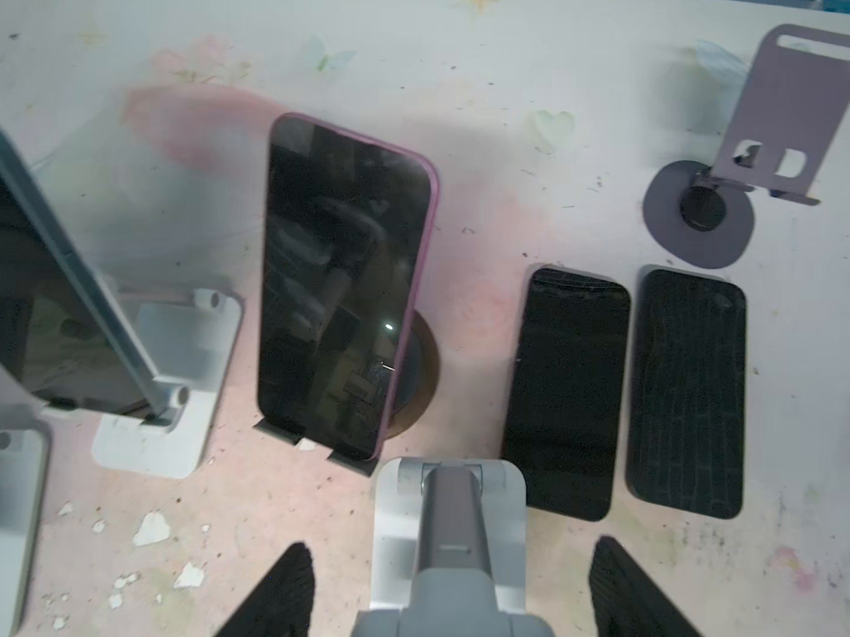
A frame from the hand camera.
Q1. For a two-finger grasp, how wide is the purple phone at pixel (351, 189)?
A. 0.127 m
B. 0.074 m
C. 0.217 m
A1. B.

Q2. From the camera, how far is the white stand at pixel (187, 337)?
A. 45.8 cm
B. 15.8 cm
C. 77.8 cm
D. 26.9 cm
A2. D.

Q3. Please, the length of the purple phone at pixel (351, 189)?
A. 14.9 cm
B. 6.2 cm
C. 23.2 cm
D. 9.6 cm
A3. A.

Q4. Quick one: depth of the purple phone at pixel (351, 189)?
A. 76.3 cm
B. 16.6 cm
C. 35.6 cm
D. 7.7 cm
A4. B.

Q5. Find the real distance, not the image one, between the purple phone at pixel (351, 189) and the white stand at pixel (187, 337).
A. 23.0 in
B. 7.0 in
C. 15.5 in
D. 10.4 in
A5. B.

